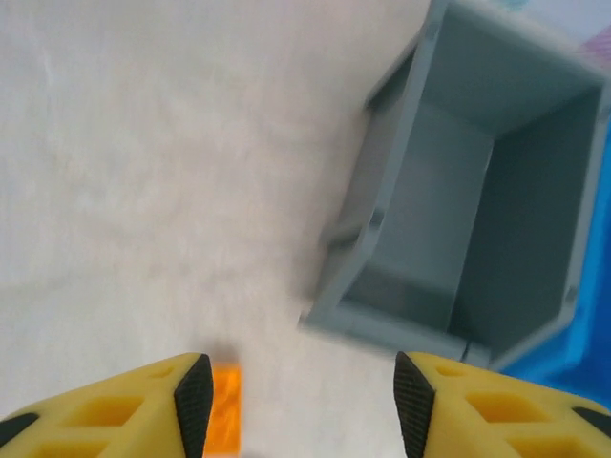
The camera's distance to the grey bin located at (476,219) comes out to 36 cm.
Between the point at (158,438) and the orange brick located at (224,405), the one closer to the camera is the point at (158,438).
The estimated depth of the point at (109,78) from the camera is 31 cm.
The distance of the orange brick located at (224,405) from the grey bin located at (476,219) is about 28 cm.
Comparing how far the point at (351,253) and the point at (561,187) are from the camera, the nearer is the point at (351,253).
